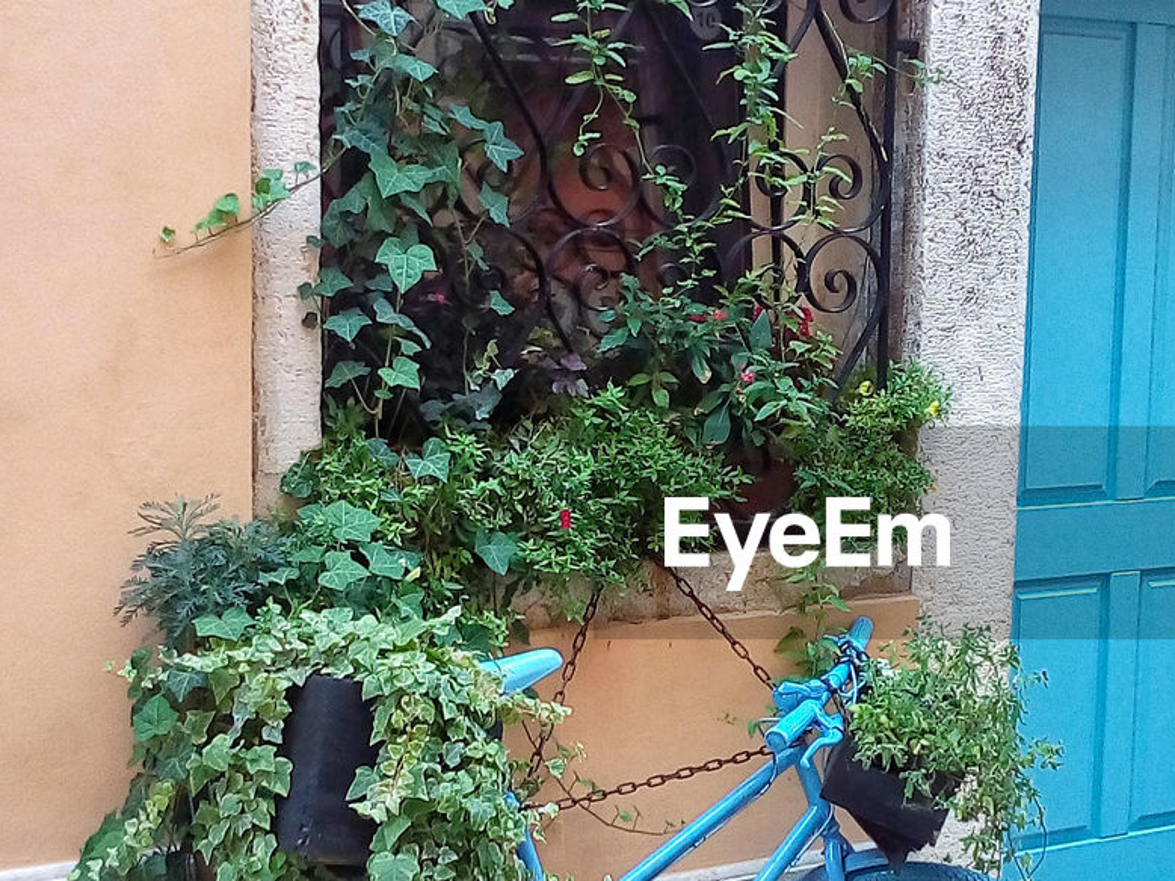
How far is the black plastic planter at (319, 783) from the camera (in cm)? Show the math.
Endpoints: (334, 677), (318, 863)
Actual size ≈ 28.2 cm
Size in pixels = √((334 - 318)² + (863 - 677)²) = 187 px
Focal length ≈ 1960 px
Depth = focal length · actual size / size in pixels = 1960 · 28.2 / 187 = 295.6 cm
